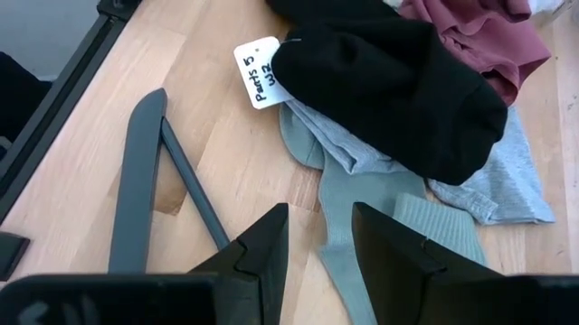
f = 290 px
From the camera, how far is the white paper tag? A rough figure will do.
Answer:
0.22 m
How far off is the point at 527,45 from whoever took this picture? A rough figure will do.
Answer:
0.25 m
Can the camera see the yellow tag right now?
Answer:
no
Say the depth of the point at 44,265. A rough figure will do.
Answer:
0.17 m
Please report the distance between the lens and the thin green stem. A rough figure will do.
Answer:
no thin green stem visible
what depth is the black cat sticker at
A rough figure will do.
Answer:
black cat sticker not visible
